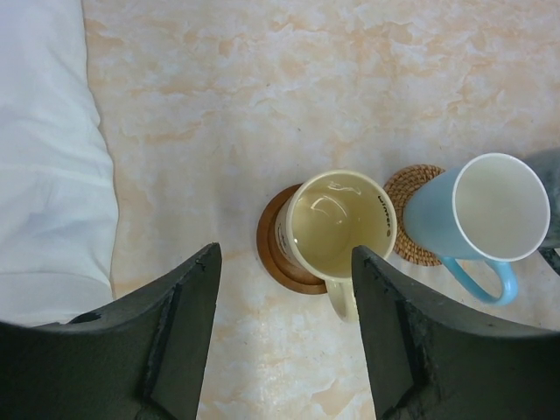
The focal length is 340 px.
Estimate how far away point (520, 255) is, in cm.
25.2
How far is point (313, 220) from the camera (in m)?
0.339
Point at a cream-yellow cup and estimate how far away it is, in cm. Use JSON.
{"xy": [341, 210], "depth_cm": 33.5}
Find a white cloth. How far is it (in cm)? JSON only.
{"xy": [59, 212], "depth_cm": 30.0}
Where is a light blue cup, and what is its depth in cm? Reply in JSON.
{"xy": [485, 210], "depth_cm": 30.9}
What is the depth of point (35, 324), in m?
0.258
